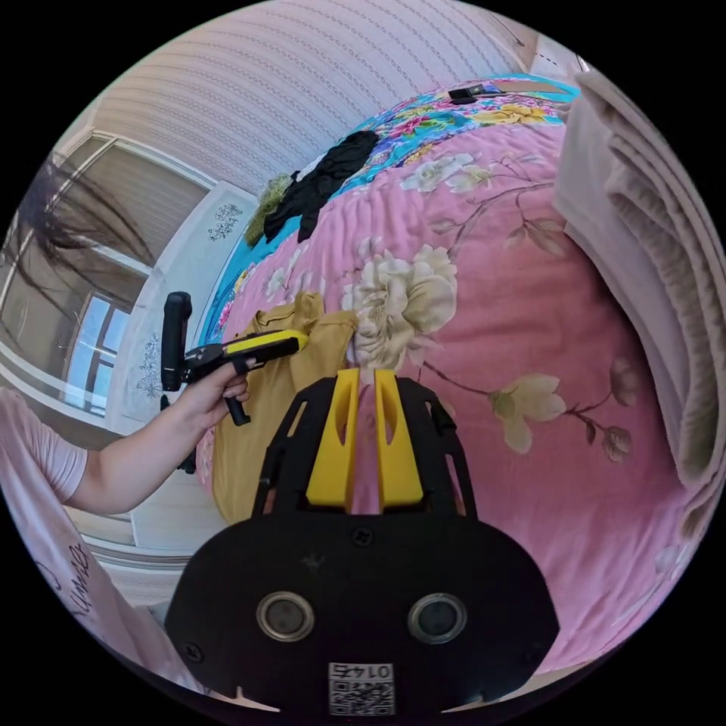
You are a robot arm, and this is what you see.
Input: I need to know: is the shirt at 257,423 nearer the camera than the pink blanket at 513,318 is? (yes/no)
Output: no
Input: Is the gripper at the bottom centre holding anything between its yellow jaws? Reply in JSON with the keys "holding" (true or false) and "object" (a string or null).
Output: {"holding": false, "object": null}
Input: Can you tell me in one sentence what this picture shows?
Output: A fisheye view over a bed with floral bedding and some clothes on it, with a black and yellow gripper in the foreground and a person at the left holding another black and yellow gripping tool.
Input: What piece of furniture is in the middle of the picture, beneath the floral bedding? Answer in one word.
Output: Bed
